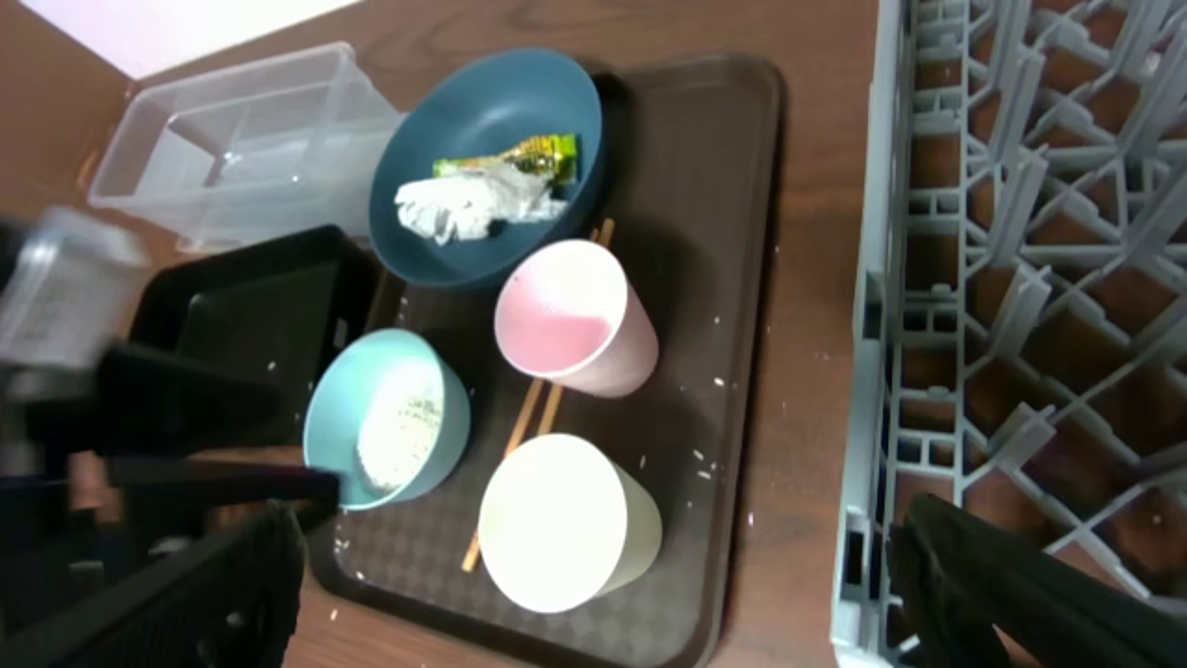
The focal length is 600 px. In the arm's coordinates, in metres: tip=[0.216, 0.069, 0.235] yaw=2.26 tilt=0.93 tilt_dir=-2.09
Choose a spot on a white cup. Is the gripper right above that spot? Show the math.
White cup: pixel (570, 527)
Going straight down, the gripper lands at: (800, 584)
Offset right in the image ~ -0.090 m
Offset up in the image ~ 0.023 m
Image right, in the arm's axes = (cos(yaw), sin(yaw)) = (cos(2.26), sin(2.26)) = (-0.636, 0.772)
Image up, in the arm's axes = (-sin(yaw), cos(yaw)) = (-0.772, -0.636)
Move = offset right * image right + offset up * image up = -0.090 * (-0.636, 0.772) + 0.023 * (-0.772, -0.636) = (0.039, -0.084) m
New position = tip + move = (0.216, 0.069) + (0.039, -0.084) = (0.255, -0.015) m
Length of the move = sqrt(0.039**2 + (-0.084)**2) = 0.093 m
Lined up (within 0.02 m)? 0.093 >= 0.02, so no
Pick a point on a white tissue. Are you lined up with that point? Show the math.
White tissue: pixel (451, 205)
Going straight down, the gripper lands at: (800, 584)
Offset right in the image ~ -0.211 m
Offset up in the image ~ 0.260 m
Image right, in the arm's axes = (cos(yaw), sin(yaw)) = (cos(2.26), sin(2.26)) = (-0.636, 0.772)
Image up, in the arm's axes = (-sin(yaw), cos(yaw)) = (-0.772, -0.636)
Move = offset right * image right + offset up * image up = -0.211 * (-0.636, 0.772) + 0.260 * (-0.772, -0.636) = (-0.067, -0.328) m
New position = tip + move = (0.216, 0.069) + (-0.067, -0.328) = (0.149, -0.259) m
Length of the move = sqrt((-0.067)**2 + (-0.328)**2) = 0.335 m
Lined up (within 0.02 m)? 0.335 >= 0.02, so no
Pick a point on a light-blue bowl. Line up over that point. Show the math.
Light-blue bowl: pixel (390, 349)
Going straight down, the gripper lands at: (800, 584)
Offset right in the image ~ -0.250 m
Offset up in the image ~ 0.151 m
Image right, in the arm's axes = (cos(yaw), sin(yaw)) = (cos(2.26), sin(2.26)) = (-0.636, 0.772)
Image up, in the arm's axes = (-sin(yaw), cos(yaw)) = (-0.772, -0.636)
Move = offset right * image right + offset up * image up = -0.250 * (-0.636, 0.772) + 0.151 * (-0.772, -0.636) = (0.042, -0.289) m
New position = tip + move = (0.216, 0.069) + (0.042, -0.289) = (0.258, -0.220) m
Length of the move = sqrt(0.042**2 + (-0.289)**2) = 0.292 m
Lined up before moving (within 0.02 m)? 0.292 >= 0.02, so no
